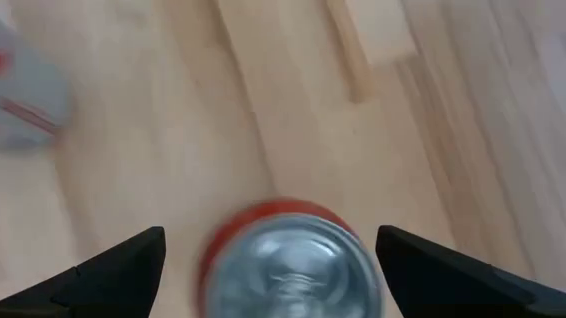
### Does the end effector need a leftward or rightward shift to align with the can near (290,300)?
right

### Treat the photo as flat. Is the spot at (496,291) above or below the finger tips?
below

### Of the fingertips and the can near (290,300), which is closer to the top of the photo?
the fingertips

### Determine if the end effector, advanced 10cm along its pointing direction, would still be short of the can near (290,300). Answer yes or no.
no

